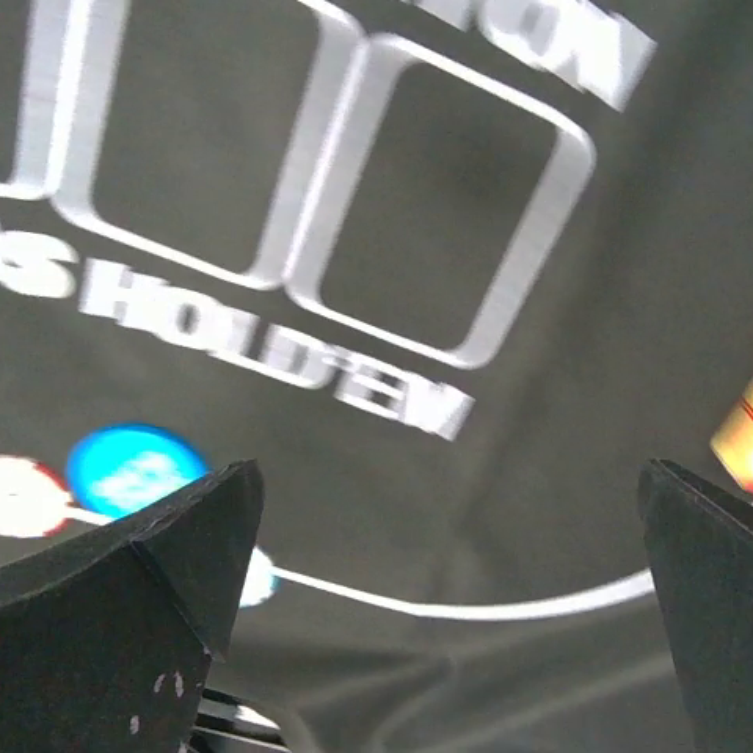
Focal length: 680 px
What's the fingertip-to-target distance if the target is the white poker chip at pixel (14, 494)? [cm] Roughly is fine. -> 22
